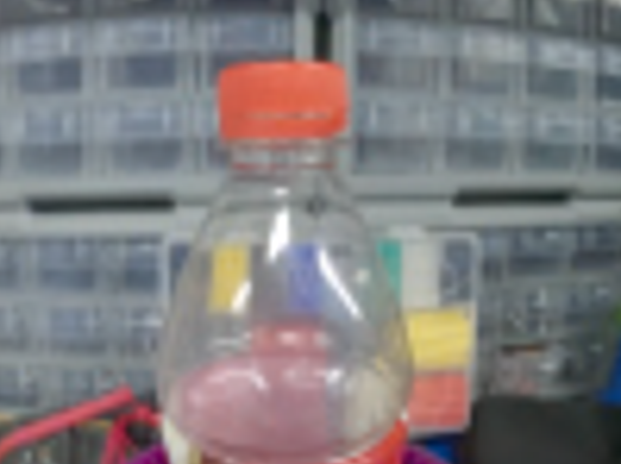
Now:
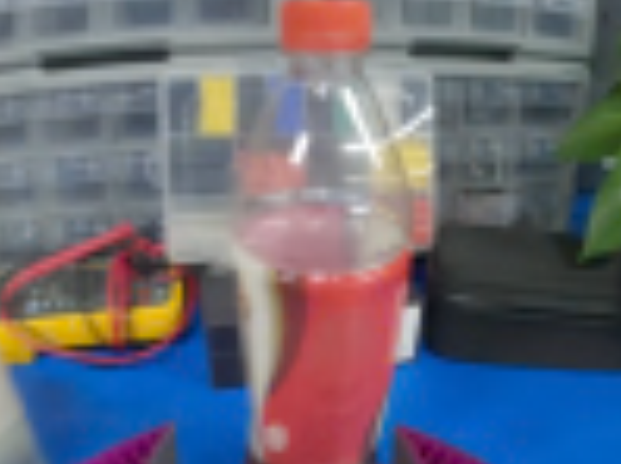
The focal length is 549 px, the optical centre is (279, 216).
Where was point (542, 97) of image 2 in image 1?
[597, 241]
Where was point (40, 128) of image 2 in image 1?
[32, 275]
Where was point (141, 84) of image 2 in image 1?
[141, 239]
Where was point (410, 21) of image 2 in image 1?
[456, 165]
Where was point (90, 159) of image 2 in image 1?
[88, 312]
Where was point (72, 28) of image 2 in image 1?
[64, 167]
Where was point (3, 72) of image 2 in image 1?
out of view
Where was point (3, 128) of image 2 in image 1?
out of view
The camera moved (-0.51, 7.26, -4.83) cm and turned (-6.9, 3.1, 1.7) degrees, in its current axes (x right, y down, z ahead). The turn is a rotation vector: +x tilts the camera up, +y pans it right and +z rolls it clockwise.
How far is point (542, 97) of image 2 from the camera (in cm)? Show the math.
In image 1: (597, 241)
Lens distortion: too large to triangulate
Depth ≈ 44.1 cm
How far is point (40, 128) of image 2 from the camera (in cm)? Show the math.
In image 1: (32, 275)
Lens distortion: too large to triangulate
Depth ≈ 38.9 cm
